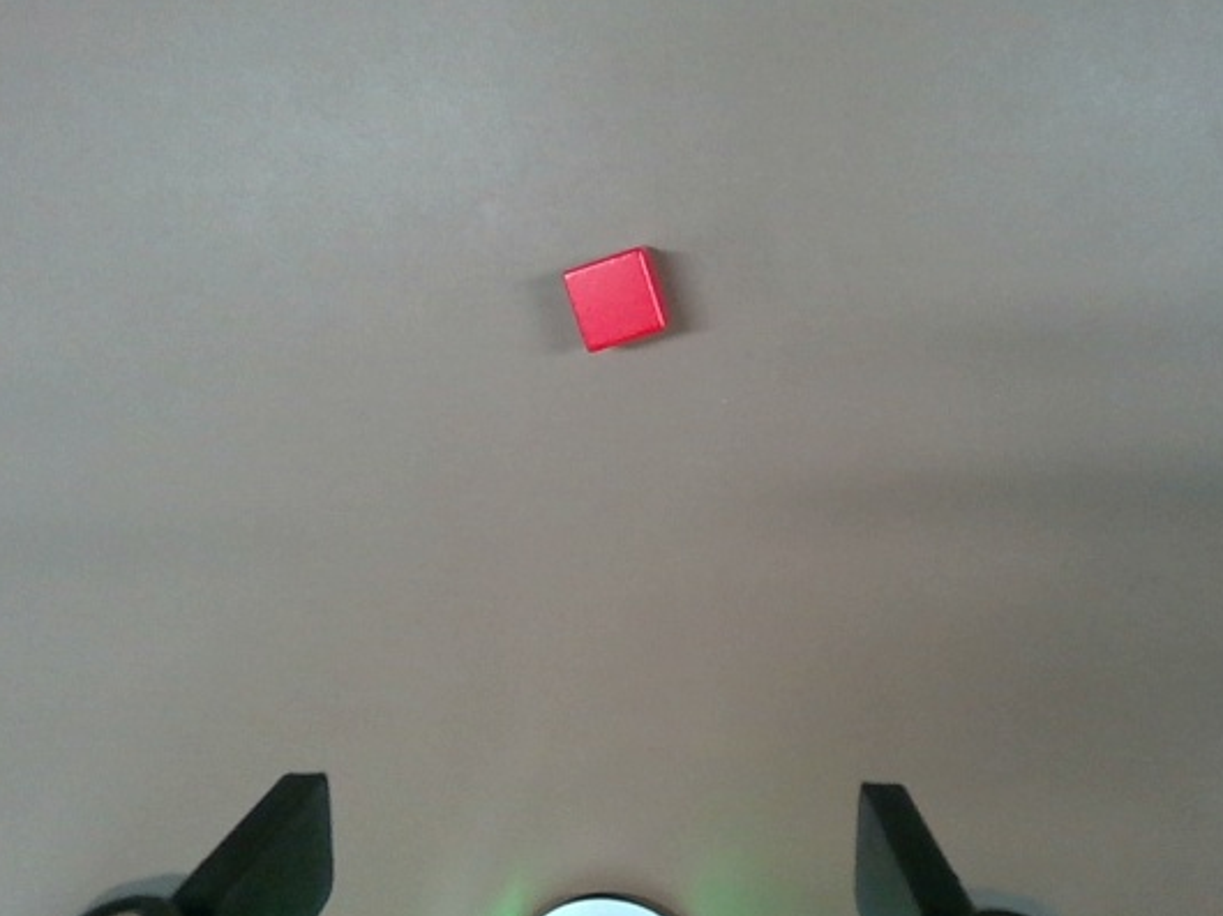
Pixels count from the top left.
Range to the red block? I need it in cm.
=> 52.5
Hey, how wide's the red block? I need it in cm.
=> 5.2
